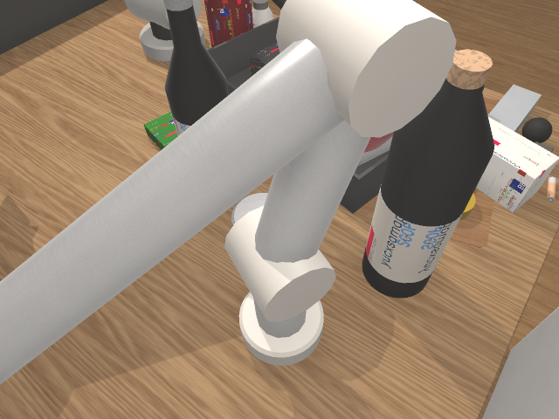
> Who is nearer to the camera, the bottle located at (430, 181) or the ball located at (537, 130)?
the bottle
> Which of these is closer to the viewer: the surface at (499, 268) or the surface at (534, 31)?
the surface at (499, 268)
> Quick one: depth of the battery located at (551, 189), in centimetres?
around 63.4 centimetres
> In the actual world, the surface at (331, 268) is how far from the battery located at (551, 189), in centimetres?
around 44.9 centimetres
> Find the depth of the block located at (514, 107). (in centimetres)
around 72.5 centimetres
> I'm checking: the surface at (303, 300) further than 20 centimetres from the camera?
yes
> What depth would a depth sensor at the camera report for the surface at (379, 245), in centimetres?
around 48.7 centimetres
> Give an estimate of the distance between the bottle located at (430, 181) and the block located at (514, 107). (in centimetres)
around 46.6 centimetres
